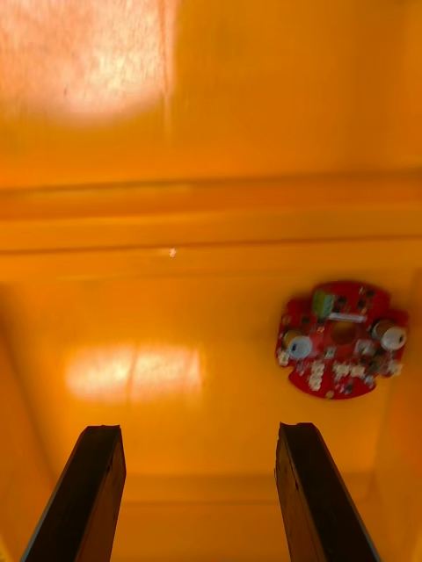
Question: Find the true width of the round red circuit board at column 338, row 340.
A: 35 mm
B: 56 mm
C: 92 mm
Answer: C

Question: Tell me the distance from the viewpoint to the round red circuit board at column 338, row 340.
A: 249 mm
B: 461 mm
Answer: A

